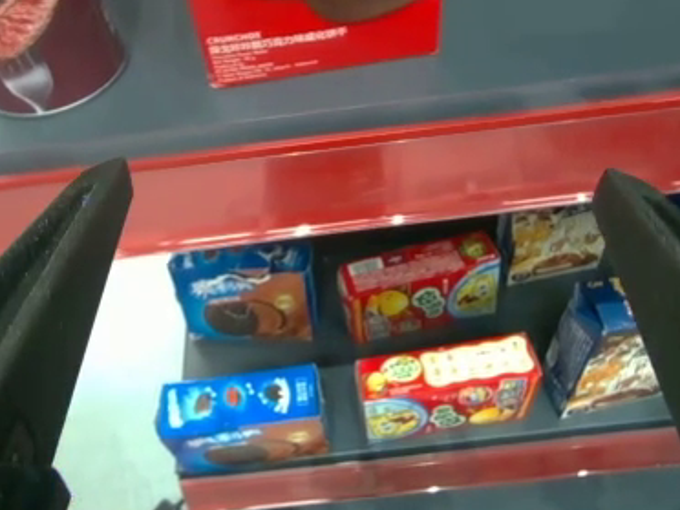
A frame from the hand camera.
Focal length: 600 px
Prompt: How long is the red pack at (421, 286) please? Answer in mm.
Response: 152 mm

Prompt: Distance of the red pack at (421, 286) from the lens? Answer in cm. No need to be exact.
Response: 56 cm

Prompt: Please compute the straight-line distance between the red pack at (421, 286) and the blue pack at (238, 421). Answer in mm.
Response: 206 mm

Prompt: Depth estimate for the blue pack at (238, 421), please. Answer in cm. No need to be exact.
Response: 49 cm

